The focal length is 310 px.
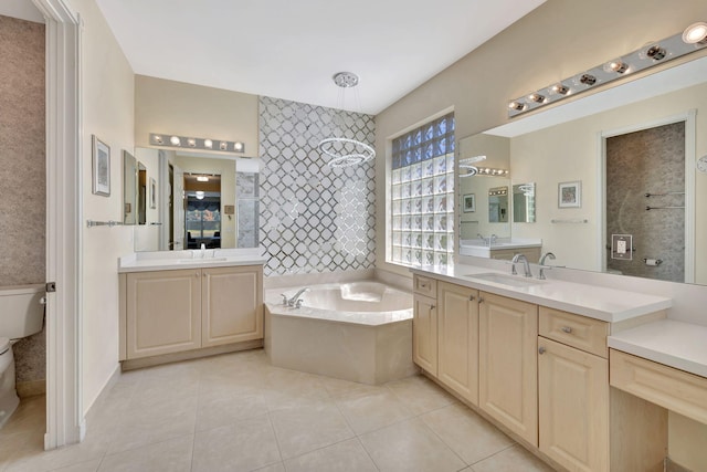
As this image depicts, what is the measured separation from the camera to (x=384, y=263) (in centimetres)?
408

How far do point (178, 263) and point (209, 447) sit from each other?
167cm

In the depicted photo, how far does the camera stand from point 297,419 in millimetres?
2059

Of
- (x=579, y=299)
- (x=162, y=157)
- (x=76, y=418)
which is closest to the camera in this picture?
(x=579, y=299)

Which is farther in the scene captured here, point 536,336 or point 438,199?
point 438,199

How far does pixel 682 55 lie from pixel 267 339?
346 centimetres

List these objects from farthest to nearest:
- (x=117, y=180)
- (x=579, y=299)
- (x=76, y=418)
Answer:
(x=117, y=180)
(x=76, y=418)
(x=579, y=299)

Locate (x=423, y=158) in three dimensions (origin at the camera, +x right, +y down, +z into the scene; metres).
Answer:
(0.80, -0.88, 3.54)

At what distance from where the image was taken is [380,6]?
7.10ft

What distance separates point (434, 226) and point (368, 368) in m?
1.67

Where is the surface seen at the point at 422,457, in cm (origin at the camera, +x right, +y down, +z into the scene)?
(39, 123, 173)

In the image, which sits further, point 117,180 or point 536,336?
point 117,180

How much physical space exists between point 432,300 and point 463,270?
14.8 inches

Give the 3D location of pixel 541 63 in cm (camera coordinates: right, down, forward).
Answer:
(130, -119, 215)

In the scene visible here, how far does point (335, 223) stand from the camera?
401 centimetres

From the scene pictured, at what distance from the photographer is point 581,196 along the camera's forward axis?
1940 mm

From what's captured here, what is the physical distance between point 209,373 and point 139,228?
1.61 m

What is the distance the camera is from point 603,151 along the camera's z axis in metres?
1.83

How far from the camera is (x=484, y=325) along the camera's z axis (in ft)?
6.39

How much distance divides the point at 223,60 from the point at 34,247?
2117mm

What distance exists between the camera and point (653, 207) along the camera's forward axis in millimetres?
1627

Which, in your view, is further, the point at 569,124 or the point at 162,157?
the point at 162,157

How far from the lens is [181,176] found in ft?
11.1
